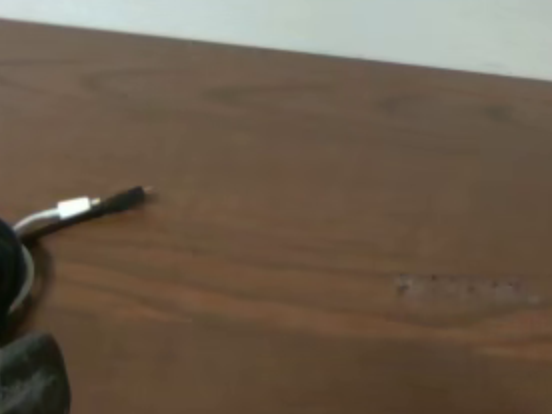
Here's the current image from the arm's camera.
1. How far are the surface at [475, 111] and the surface at [299, 49] from each other (cm)?
18.0
2. I need to know: is the surface at [475, 111] over 100 cm from the camera? Reply YES or NO.
NO
3. Is the surface at [249, 389] or the surface at [199, 29] the nearer one?
surface at [249, 389]
